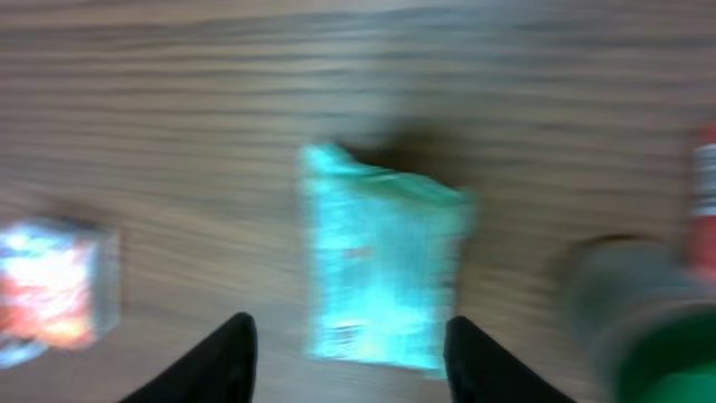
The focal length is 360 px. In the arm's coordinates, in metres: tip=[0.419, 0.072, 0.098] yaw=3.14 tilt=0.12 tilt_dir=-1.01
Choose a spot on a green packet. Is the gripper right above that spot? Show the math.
Green packet: pixel (386, 218)
Spot straight below the gripper: (364, 239)
Error right in the picture ≈ 0.009 m
Error up in the picture ≈ 0.009 m
Picture right, in the arm's axes = (cos(yaw), sin(yaw)) = (cos(3.14), sin(3.14)) = (-1.000, 0.002)
Picture up, in the arm's axes = (-sin(yaw), cos(yaw)) = (-0.002, -1.000)
Move = error right × picture right + error up × picture up = 0.009 × (-1.000, 0.002) + 0.009 × (-0.002, -1.000) = (-0.009, -0.009) m
New position = tip + move = (0.419, 0.072) + (-0.009, -0.009) = (0.410, 0.063) m
Length of the move = √((-0.009)² + (-0.009)²) = 0.013 m
Lined up (within 0.02 m)? 0.013 < 0.02, so yes
